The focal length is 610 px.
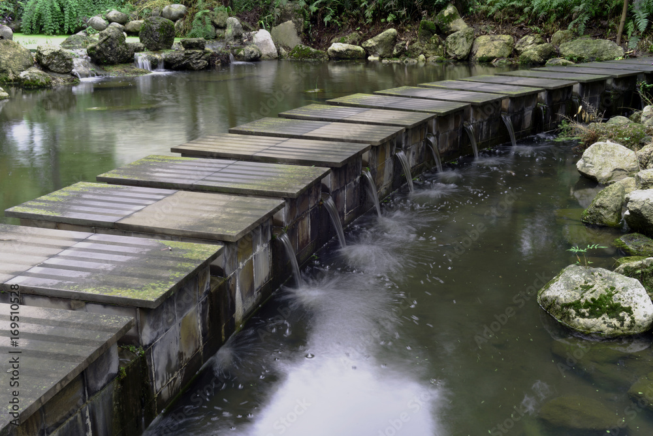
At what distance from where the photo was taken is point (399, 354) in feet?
13.8

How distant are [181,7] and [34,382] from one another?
27.3 m

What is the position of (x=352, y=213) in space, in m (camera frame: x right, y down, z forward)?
(0.29, -0.05, 6.62)

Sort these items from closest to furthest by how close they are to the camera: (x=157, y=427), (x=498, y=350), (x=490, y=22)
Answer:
(x=157, y=427) < (x=498, y=350) < (x=490, y=22)

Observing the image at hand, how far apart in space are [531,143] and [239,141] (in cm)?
587

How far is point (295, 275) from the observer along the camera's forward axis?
5121 mm

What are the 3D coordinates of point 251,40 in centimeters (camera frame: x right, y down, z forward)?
(-327, -778, 2658)

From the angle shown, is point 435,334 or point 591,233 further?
point 591,233

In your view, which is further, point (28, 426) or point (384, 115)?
point (384, 115)

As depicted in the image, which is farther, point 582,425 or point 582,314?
point 582,314

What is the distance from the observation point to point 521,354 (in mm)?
4203

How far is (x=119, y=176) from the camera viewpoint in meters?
5.24

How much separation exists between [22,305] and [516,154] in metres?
8.15

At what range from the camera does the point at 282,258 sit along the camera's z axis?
196 inches

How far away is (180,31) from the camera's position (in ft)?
88.6

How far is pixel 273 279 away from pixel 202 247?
3.93 feet

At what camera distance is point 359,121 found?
25.7ft

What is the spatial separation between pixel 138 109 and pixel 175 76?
22.1 feet

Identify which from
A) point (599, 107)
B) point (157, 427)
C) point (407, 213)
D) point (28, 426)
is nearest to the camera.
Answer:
point (28, 426)

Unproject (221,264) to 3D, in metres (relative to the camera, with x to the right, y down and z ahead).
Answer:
(-0.70, 0.30, 4.02)

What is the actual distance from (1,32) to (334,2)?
1490cm

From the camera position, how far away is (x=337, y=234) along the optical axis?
609 centimetres

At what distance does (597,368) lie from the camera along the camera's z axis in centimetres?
405
